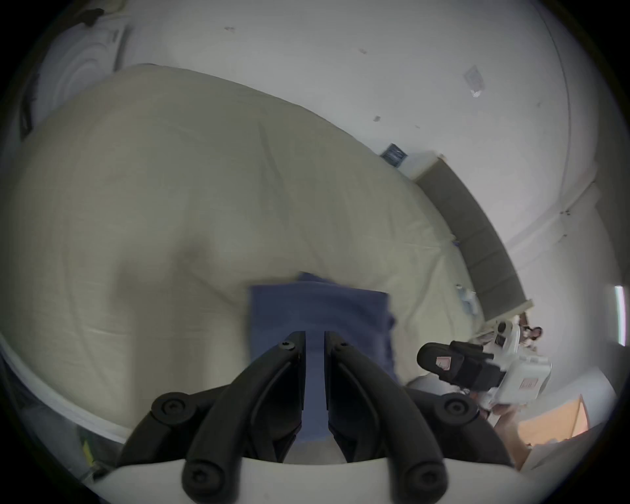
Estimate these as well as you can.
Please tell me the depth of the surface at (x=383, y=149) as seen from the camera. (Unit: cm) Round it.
108 cm
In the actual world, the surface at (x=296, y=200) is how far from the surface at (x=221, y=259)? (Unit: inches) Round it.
7 in
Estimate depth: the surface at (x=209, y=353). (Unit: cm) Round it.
15 cm
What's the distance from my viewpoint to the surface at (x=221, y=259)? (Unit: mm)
211 mm
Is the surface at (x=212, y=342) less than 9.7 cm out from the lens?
No
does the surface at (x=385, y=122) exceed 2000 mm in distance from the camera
No
